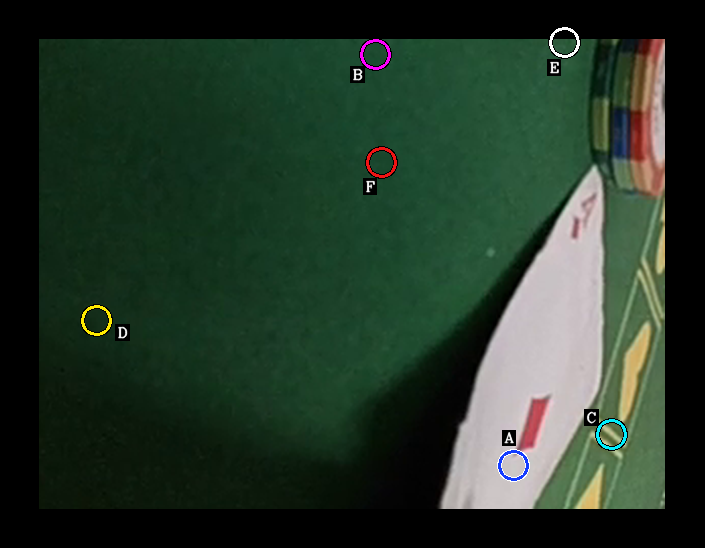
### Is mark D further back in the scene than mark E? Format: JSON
{"estimate": false}

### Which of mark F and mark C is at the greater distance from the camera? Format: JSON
{"estimate": "mark C"}

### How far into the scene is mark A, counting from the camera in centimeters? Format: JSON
{"estimate_cm": 11.1}

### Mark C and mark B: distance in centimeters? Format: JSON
{"estimate_cm": 15.3}

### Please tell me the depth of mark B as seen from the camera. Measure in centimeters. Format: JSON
{"estimate_cm": 6.4}

